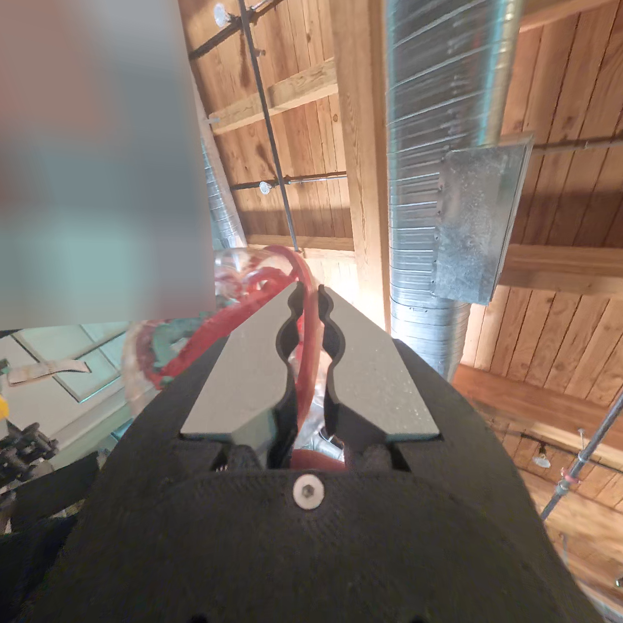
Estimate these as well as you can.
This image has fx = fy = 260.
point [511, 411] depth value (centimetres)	212.6
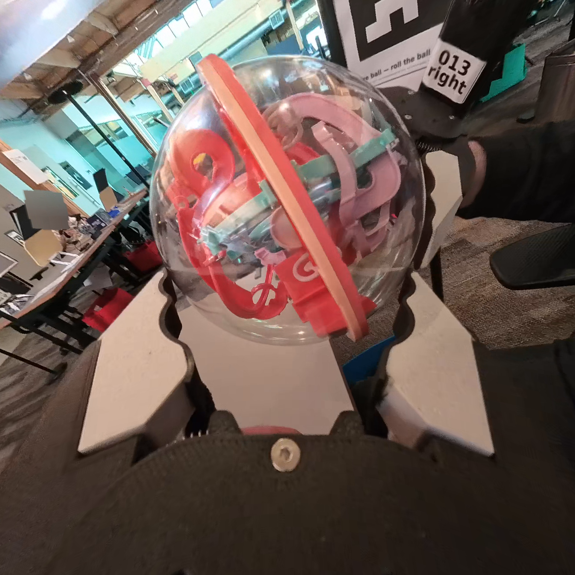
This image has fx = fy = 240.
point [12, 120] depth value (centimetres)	492.1
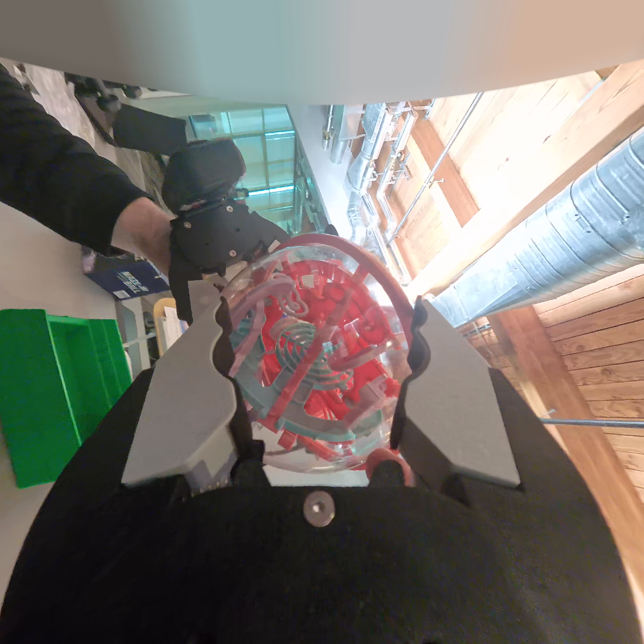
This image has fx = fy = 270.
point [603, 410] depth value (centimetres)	209.4
